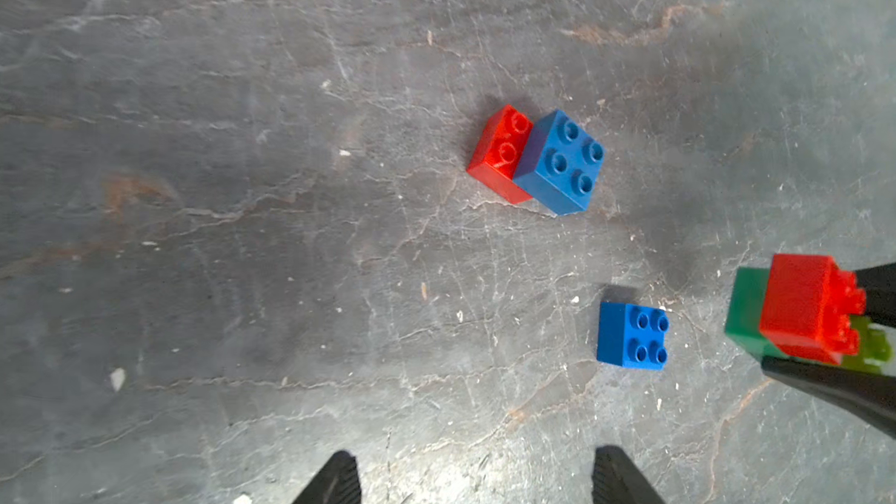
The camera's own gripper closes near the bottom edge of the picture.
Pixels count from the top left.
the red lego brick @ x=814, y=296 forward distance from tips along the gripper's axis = 7 centimeters
